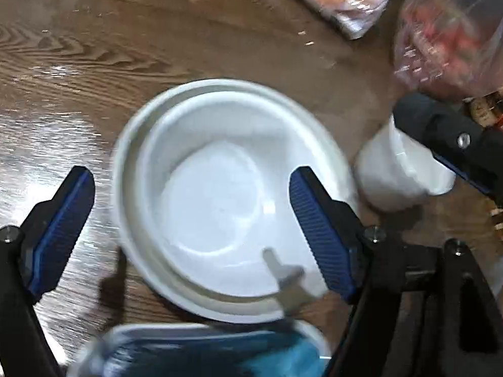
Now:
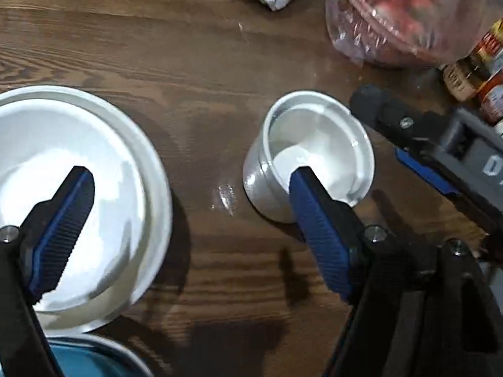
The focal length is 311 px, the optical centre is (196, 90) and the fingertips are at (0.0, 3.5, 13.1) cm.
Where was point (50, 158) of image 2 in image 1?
[219, 150]
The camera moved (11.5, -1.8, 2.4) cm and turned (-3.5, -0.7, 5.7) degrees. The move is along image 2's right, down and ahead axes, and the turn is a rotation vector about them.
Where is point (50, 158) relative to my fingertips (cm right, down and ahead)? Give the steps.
In image 1: (219, 150)
Lens distortion: too large to triangulate
Depth ~ 18.2 cm
Right of the camera ~ -9.4 cm
Down from the camera ~ 4.4 cm
Offset = (right, down, depth) - fingertips = (-9.4, 4.4, 18.2) - (0.0, 3.5, 13.1) = (-9.4, 0.9, 5.1) cm
Is that point where the fingertips would close? no
